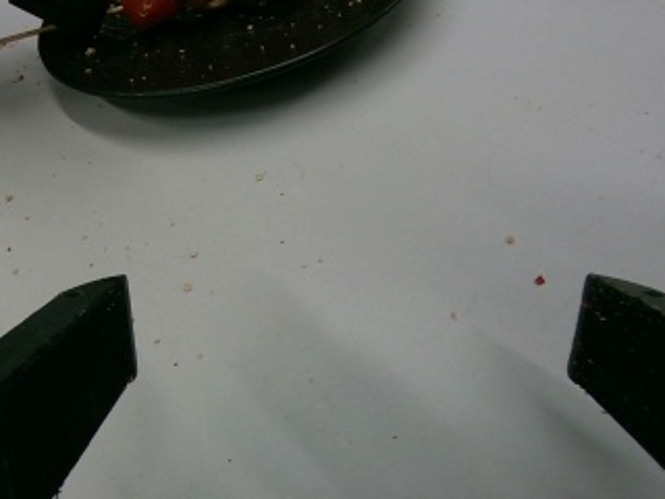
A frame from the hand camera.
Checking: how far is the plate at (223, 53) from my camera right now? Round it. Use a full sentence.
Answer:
The plate at (223, 53) is at a depth of 21 centimeters.
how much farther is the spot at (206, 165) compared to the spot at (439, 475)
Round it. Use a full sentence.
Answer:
The depth of the spot at (206, 165) exceeds that of the spot at (439, 475) by 8 centimeters.
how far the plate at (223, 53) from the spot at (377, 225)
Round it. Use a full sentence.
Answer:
The spot at (377, 225) lies at a distance from the plate at (223, 53) of about 12 centimeters.
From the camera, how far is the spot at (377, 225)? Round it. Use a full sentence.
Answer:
The spot at (377, 225) sits 15 centimeters from the camera.
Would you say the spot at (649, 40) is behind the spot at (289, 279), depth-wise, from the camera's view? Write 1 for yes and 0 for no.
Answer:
1
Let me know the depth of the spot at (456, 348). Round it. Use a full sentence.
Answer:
In camera coordinates, the spot at (456, 348) has a depth of 12 centimeters.
